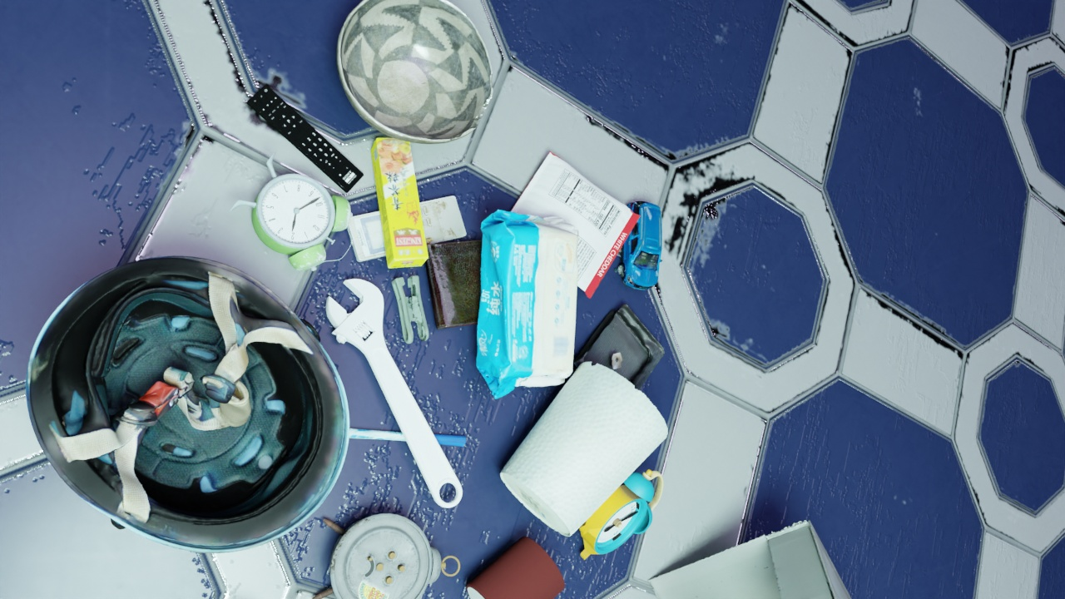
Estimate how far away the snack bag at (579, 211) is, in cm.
96.0
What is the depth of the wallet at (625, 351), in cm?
97.1
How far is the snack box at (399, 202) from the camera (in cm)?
85.5
